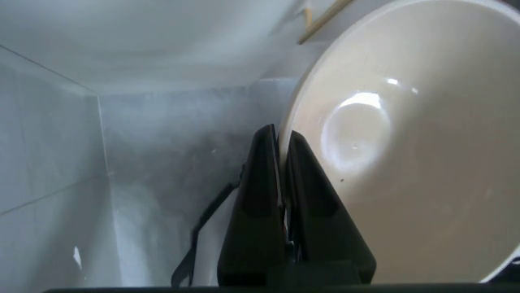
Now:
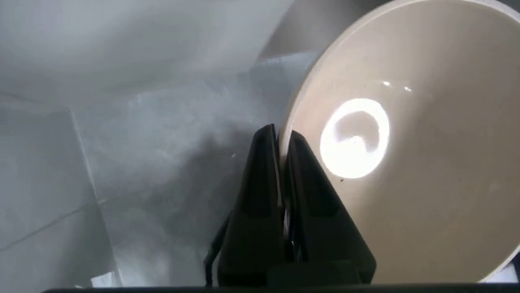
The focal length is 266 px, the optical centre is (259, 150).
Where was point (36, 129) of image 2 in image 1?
[75, 108]
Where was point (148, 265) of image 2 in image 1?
[140, 233]
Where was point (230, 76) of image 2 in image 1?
[233, 86]
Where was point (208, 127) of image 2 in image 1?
[208, 125]
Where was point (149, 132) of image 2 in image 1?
[159, 122]
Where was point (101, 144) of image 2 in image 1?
[117, 126]
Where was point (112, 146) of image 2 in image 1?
[126, 130]
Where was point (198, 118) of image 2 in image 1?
[201, 117]
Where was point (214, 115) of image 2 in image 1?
[214, 117]
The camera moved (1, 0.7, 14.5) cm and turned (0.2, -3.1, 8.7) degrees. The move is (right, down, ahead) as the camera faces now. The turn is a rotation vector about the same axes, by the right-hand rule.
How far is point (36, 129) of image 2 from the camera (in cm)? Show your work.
Same point in image 1: (75, 108)
Lens distortion: small
Without the rotation = (75, 108) rotated by (-0.2, 3.1, -8.7) degrees = (92, 137)
Parallax in x = 92 - 36 = 56 px
Pixels from centre = 92 - 259 = -167 px
Depth = (focal length * move right - pixels from centre * move ahead) / parallax = (266 * 1 - (-167) * 14.5) / 56 = (266 - (-2421.5)) / 56 = 2687.5 / 56 = 48.0 cm
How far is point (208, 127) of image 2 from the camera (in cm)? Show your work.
Same point in image 1: (208, 125)
Lens distortion: small
Without the rotation = (208, 125) rotated by (-0.2, 3.1, -8.7) degrees = (220, 133)
Parallax in x = 220 - 208 = 12 px
Pixels from centre = 220 - 259 = -39 px
Depth = (focal length * move right - pixels from centre * move ahead) / parallax = (266 * 1 - (-39) * 14.5) / 12 = (266 - (-565.5)) / 12 = 831.5 / 12 = 69.3 cm
